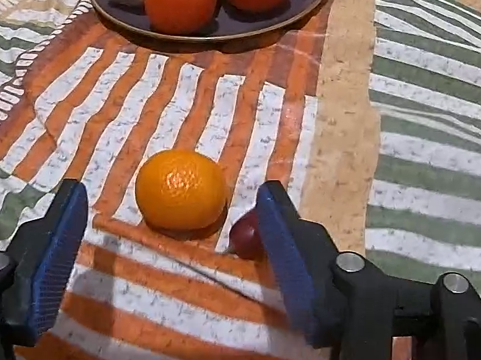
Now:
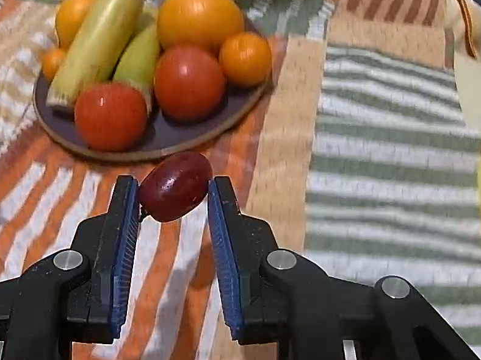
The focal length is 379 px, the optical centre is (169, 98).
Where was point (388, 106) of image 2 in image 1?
[436, 30]
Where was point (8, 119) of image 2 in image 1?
[59, 9]
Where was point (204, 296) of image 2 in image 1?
[285, 170]
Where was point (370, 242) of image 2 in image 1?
[438, 131]
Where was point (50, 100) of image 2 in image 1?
out of view
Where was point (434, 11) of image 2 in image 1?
out of view
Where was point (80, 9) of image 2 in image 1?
out of view
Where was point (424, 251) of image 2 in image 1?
out of view
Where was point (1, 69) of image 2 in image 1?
out of view
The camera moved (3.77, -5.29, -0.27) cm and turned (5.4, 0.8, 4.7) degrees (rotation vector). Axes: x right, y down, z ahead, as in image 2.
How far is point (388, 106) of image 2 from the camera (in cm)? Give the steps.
In image 1: (436, 30)
Lens distortion: too large to triangulate
Depth by eye ≈ 24.6 cm
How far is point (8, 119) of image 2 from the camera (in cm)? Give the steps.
In image 1: (59, 9)
Lens distortion: too large to triangulate
Depth by eye ≈ 29.1 cm
